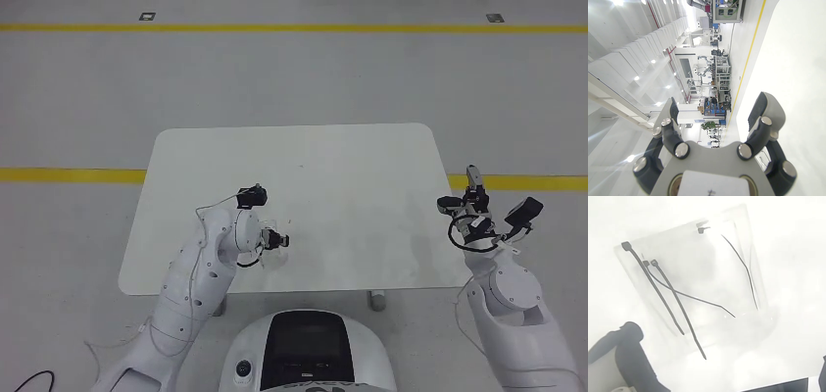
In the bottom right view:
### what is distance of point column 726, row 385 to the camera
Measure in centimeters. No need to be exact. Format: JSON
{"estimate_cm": 22}

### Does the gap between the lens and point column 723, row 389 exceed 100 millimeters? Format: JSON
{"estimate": true}

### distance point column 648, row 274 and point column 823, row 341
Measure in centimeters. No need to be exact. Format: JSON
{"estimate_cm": 21}

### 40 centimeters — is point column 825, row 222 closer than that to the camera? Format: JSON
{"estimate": true}

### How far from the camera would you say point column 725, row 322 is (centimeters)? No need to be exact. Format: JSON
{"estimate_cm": 20}

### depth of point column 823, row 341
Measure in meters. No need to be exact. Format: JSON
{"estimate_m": 0.20}

